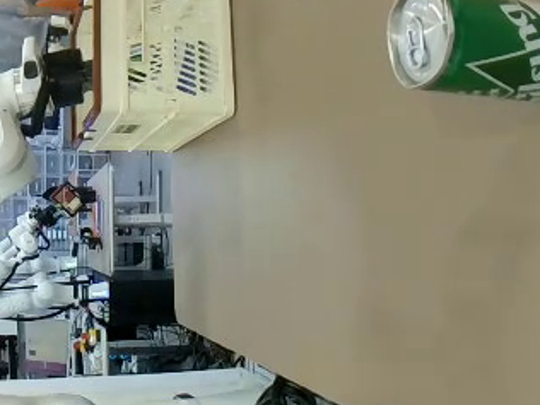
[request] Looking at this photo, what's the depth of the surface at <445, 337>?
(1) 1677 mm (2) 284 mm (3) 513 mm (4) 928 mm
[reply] (3)
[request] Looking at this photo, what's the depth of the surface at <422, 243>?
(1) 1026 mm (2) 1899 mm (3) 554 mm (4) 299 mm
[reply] (3)
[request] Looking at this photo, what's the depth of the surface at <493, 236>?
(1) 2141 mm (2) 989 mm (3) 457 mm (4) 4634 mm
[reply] (3)
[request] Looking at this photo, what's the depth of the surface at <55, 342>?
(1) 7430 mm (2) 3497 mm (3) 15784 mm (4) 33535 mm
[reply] (2)
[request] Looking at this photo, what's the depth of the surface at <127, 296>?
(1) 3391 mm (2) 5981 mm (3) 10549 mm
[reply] (1)
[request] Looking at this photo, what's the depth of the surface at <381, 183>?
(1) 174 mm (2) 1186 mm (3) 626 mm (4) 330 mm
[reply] (3)
